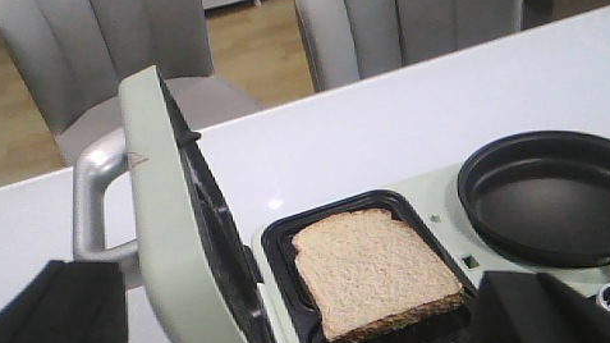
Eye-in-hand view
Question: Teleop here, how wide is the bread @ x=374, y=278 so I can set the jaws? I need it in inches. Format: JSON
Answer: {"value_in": 4}

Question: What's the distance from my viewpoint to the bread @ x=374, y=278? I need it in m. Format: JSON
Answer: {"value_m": 0.48}

